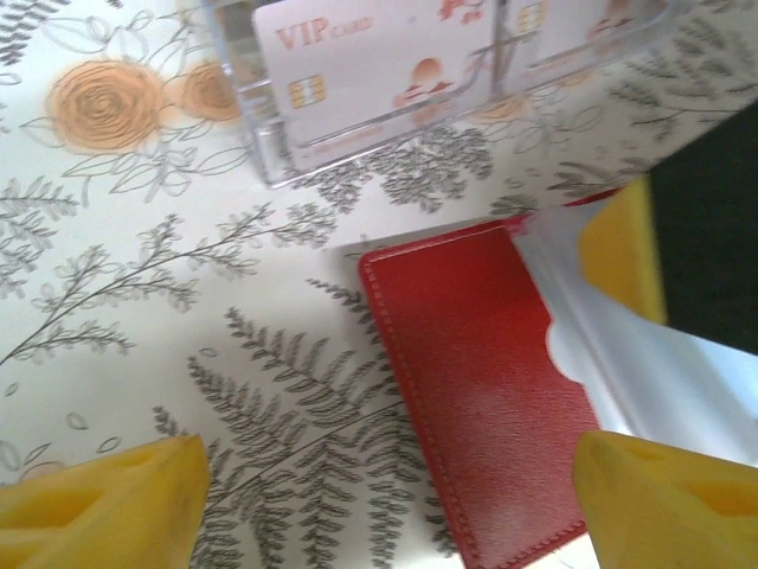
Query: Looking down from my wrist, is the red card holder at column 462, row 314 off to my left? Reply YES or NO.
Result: NO
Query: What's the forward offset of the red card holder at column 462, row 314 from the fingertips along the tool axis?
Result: 0.062 m
